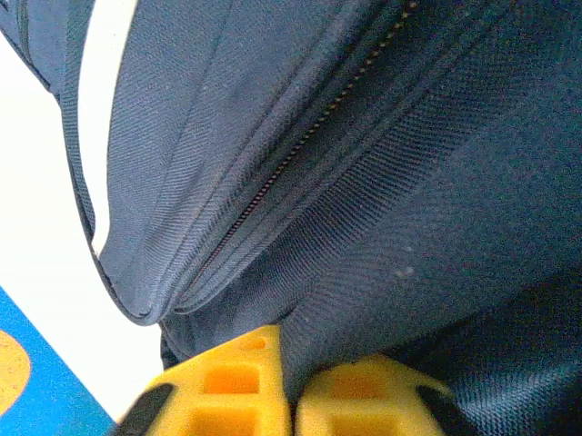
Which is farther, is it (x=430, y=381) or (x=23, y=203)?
(x=23, y=203)

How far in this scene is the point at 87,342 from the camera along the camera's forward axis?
63.7cm

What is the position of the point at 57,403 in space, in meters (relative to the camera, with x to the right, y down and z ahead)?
(-0.380, 0.305, 0.581)

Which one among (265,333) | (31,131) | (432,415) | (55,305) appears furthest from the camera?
(55,305)

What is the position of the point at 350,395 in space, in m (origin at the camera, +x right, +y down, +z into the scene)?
(0.011, 0.032, 0.064)

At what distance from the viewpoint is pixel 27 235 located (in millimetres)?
647

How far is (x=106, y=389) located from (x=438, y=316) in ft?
2.384

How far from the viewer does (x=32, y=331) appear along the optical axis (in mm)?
598

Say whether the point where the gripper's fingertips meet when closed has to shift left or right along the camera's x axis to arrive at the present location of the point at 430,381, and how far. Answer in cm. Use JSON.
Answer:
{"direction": "right", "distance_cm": 2.4}

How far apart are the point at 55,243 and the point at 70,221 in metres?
0.077

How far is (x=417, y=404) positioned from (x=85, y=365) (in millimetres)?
717

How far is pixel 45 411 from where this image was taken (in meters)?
0.569

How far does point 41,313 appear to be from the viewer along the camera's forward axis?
61.5cm

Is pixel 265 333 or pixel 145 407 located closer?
pixel 145 407

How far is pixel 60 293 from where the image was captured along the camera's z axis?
642 millimetres

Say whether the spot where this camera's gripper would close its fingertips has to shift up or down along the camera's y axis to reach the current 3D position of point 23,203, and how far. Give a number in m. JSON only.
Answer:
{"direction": "up", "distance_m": 0.062}

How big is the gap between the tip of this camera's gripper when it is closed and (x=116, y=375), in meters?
0.682

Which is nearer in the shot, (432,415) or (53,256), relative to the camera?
(432,415)

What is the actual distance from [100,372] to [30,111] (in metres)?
0.447

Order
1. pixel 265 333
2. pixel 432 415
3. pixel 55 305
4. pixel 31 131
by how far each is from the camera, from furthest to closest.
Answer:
pixel 55 305
pixel 31 131
pixel 265 333
pixel 432 415

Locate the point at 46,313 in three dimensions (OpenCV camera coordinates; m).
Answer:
(-0.424, 0.168, 0.619)

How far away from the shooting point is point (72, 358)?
61.5 centimetres

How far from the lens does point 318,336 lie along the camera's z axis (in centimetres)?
6.5

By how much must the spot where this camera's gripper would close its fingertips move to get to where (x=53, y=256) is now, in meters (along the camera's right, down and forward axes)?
(-0.440, 0.038, 0.564)

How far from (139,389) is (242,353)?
2.299 ft

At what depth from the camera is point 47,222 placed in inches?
26.47
